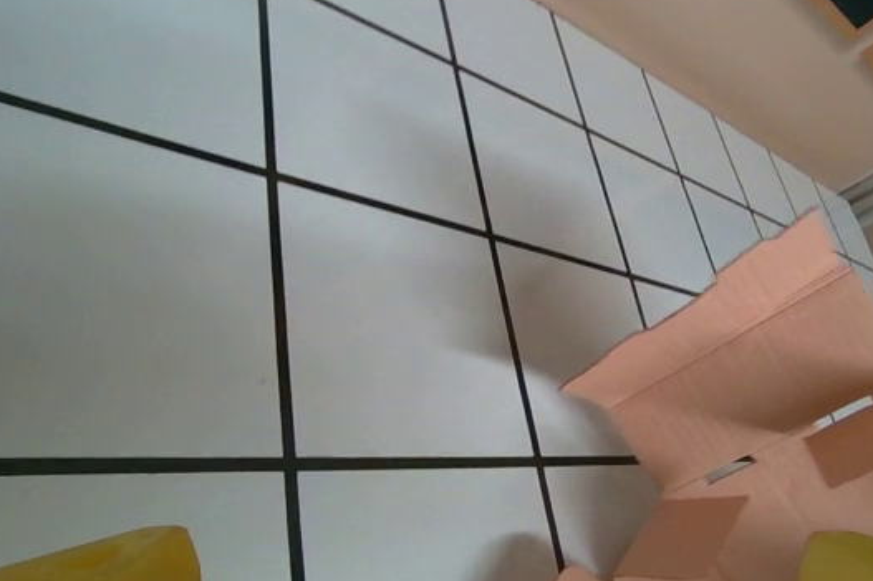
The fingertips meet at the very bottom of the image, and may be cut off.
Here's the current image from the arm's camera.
Is the paper box at (x=757, y=403) inside 300 mm of the manipulator's finger tips? Write 1 for yes and 0 for no. 1
